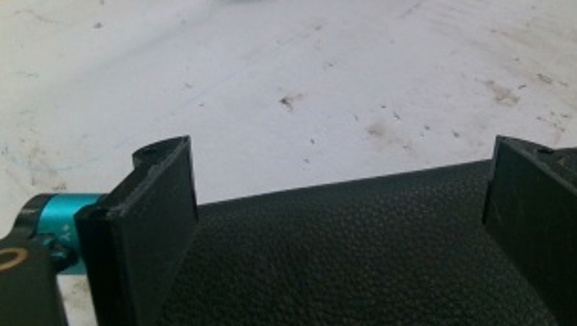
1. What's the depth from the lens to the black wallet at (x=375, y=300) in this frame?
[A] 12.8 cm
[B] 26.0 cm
[A] 12.8 cm
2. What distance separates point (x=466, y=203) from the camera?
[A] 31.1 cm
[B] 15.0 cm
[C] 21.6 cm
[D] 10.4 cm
[B] 15.0 cm
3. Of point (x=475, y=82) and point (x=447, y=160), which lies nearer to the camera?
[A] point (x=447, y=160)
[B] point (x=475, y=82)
[A] point (x=447, y=160)
